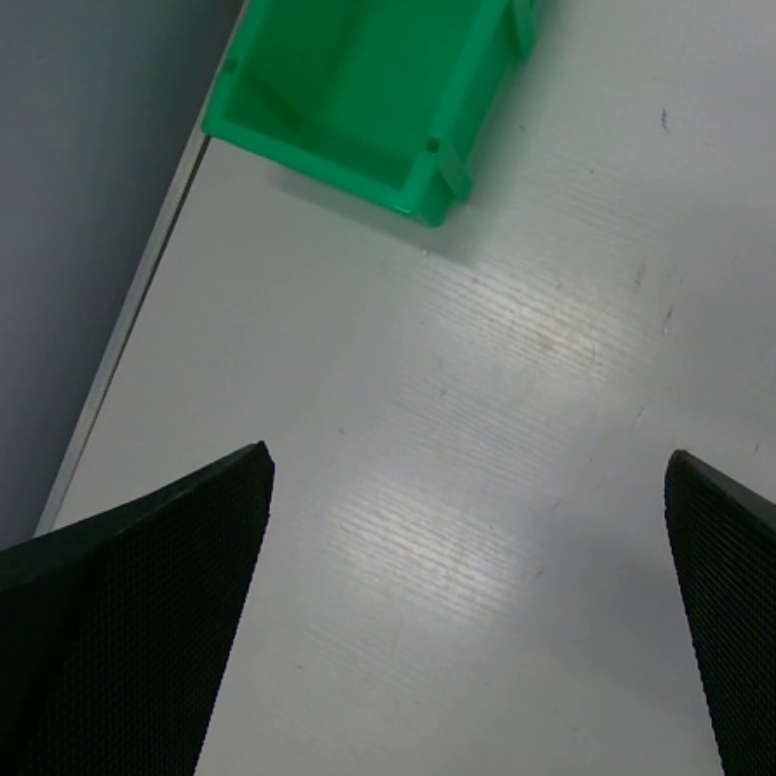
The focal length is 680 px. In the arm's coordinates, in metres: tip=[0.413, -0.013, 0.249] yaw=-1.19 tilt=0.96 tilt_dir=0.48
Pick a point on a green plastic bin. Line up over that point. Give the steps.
Green plastic bin: at (364, 68)
Going straight down, the gripper lands at: (544, 438)
Offset right in the picture ≈ -0.108 m
Offset up in the picture ≈ 0.219 m
Picture right, in the arm's axes = (cos(yaw), sin(yaw)) = (cos(-1.19), sin(-1.19)) = (0.372, -0.928)
Picture up, in the arm's axes = (-sin(yaw), cos(yaw)) = (0.928, 0.372)
Move = offset right × picture right + offset up × picture up = -0.108 × (0.372, -0.928) + 0.219 × (0.928, 0.372) = (0.163, 0.182) m
Goal = tip + move = (0.413, -0.013) + (0.163, 0.182) = (0.576, 0.169) m
Distance to move = √(0.163² + 0.182²) = 0.244 m
Lined up already (within 0.02 m)? 0.244 ≥ 0.02, so no
